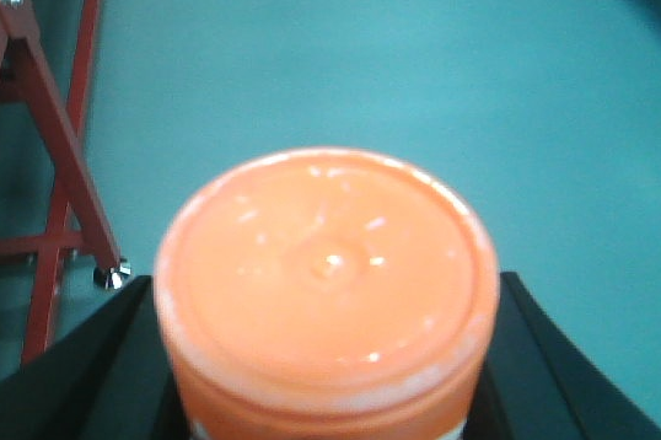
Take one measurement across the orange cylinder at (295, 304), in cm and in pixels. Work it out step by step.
Real span ≈ 5.1 cm
Opposite edges: (155, 304), (496, 304)
Span in pixels = 496 - 155 = 341 px
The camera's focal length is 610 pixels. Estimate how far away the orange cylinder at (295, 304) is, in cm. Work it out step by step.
Distance from the camera = focal length × real span / span in pixels = 610 × 5.1 / 341 = 9.1 cm
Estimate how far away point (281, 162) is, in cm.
11.1
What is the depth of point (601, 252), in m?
1.345
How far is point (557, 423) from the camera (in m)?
0.082
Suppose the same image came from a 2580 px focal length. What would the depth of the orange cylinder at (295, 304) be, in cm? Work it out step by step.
Distance from the camera = focal length × real span / span in pixels = 2580 × 5.1 / 341 = 38.6 cm
